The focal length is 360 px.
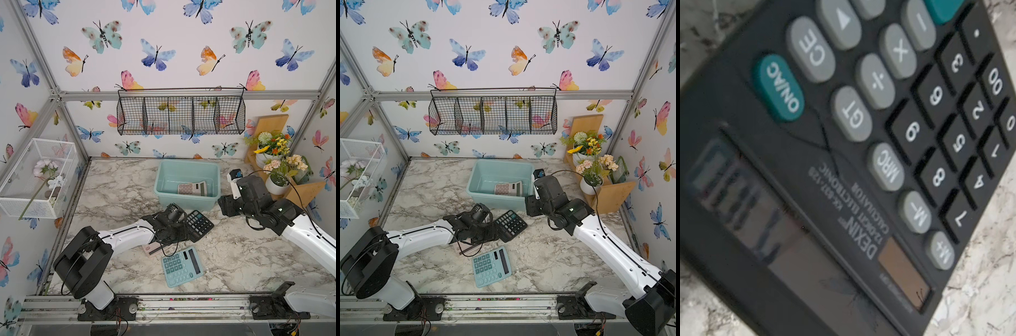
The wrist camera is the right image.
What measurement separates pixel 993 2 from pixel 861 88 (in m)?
0.10

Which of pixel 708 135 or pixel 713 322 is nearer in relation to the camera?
pixel 708 135

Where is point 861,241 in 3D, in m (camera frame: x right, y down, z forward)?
(0.003, 0.020, 0.102)

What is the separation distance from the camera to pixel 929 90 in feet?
0.40

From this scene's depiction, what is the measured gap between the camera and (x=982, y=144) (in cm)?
14.3

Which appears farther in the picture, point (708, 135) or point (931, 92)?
point (931, 92)

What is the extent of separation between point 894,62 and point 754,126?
4.9cm

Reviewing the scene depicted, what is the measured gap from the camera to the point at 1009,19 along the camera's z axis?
18.4 centimetres

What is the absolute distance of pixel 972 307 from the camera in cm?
20.3

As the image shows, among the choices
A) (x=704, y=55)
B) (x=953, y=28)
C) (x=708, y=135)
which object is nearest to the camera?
(x=708, y=135)

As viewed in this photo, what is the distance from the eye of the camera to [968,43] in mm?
134

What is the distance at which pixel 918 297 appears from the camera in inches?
4.65

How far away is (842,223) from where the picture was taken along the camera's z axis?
97 mm

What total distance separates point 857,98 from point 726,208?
0.05 metres

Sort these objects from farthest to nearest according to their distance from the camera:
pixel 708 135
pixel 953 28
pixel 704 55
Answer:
pixel 953 28
pixel 704 55
pixel 708 135

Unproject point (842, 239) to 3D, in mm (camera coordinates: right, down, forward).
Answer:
(-2, 18, 96)

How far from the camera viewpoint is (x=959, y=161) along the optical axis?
0.13 m

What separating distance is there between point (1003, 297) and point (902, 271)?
13.7 centimetres

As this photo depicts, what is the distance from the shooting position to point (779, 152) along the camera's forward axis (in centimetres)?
8.6

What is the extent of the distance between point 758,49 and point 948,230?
0.09 metres

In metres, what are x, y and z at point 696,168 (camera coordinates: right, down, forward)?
(-0.033, 0.000, 0.073)

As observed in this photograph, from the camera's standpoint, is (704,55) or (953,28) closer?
(704,55)
